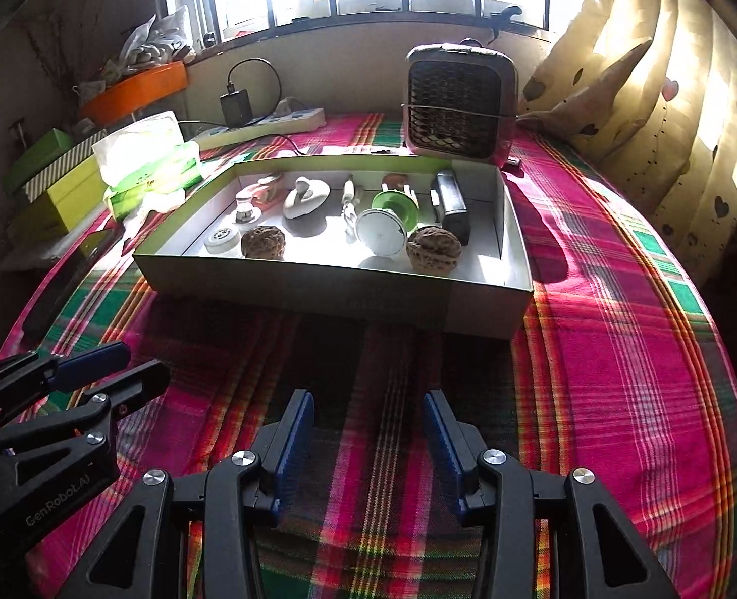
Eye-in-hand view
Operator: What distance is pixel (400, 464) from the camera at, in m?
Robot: 0.112 m.
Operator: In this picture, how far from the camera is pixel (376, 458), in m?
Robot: 0.114 m.
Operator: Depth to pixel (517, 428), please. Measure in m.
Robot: 0.117 m.
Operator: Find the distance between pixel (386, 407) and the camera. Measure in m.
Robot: 0.130 m.
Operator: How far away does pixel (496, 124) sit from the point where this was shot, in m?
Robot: 0.244 m.
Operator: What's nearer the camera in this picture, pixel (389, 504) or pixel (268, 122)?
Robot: Pixel (389, 504).
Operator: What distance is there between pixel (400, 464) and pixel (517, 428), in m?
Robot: 0.054 m.
